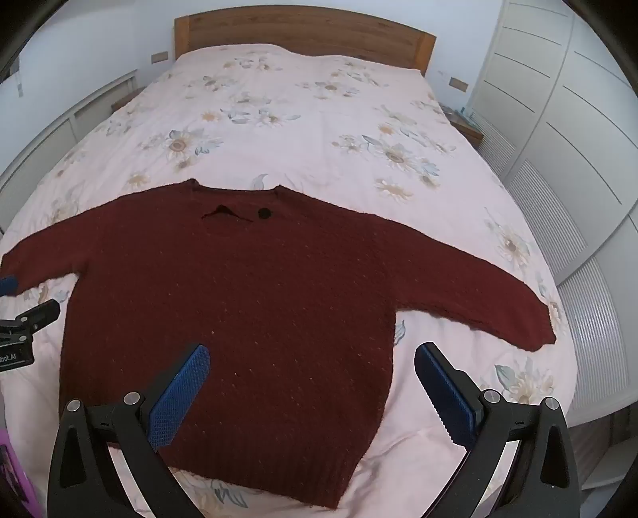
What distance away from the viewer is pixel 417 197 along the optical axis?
48.3 centimetres

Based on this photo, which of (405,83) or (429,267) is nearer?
(429,267)

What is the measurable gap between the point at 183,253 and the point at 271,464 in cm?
29.8

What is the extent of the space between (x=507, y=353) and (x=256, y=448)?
1.342 ft

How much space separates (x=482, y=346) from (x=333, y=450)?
0.909 ft

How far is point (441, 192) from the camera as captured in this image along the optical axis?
51.1 cm

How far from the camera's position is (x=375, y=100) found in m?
0.862

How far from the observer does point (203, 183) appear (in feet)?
1.393

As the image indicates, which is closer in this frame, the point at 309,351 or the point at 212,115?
the point at 309,351

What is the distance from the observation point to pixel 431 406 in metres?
0.262

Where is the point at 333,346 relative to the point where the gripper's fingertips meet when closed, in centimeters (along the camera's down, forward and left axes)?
(5.5, 16.0, -2.1)

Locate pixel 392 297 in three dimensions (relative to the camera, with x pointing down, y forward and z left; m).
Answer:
(0.037, 0.335, -0.110)

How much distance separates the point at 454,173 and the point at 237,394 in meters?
0.735

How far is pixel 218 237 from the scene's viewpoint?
341 mm

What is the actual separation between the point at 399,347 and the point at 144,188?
1.822 feet

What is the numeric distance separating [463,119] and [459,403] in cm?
212.1

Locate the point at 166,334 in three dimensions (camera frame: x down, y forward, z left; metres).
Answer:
(0.078, 0.254, 0.183)

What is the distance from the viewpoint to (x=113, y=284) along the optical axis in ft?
0.898

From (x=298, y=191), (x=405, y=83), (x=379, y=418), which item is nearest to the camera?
(x=379, y=418)

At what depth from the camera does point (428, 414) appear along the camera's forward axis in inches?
10.11

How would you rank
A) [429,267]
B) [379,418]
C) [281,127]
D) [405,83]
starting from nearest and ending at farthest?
[379,418]
[429,267]
[281,127]
[405,83]

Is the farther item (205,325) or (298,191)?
(298,191)

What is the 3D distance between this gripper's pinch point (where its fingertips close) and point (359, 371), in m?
0.175

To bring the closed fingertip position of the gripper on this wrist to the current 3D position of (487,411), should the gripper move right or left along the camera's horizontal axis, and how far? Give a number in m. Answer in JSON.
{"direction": "right", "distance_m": 0.055}

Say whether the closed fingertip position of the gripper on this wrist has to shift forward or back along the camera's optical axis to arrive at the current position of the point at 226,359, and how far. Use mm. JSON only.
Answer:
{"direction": "forward", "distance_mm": 130}

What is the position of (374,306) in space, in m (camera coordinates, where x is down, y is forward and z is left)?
(0.047, 0.323, -0.079)

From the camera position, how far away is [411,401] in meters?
0.265
